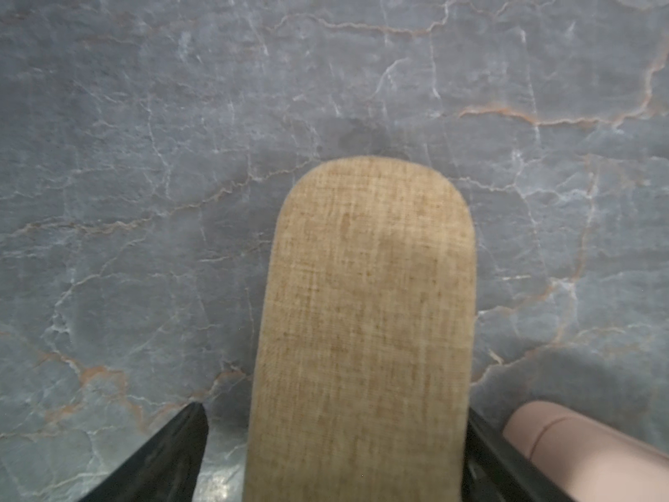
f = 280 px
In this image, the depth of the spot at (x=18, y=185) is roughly 9.9cm.
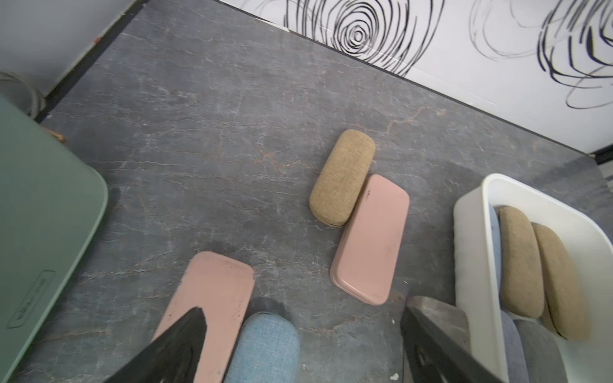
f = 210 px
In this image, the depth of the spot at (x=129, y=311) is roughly 21.0cm.
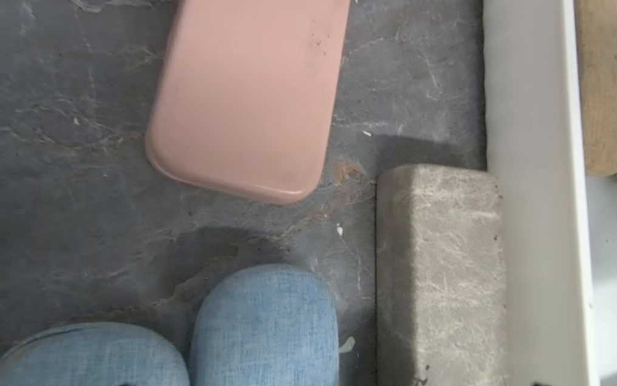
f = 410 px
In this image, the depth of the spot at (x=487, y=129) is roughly 24.2cm.
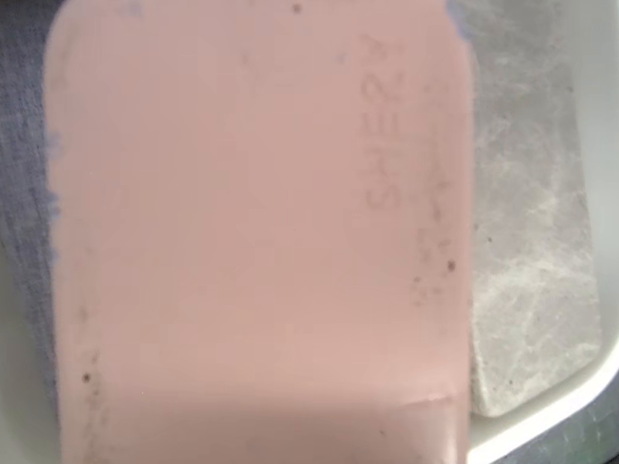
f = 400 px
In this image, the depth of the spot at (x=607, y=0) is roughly 16.8cm.
